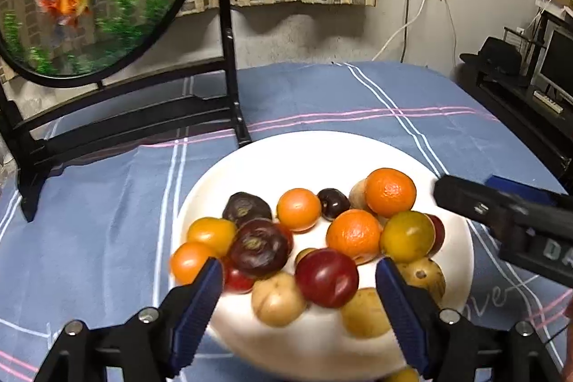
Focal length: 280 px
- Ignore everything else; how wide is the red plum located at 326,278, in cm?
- Approximately 4.1 cm
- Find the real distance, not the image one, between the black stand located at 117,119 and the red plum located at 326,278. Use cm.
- Approximately 32.6 cm
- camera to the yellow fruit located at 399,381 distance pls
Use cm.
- Approximately 14.3 cm
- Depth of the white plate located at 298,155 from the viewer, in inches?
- Approximately 11.8 in
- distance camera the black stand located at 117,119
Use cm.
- Approximately 30.2 cm
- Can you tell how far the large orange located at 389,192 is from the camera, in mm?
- Approximately 204 mm
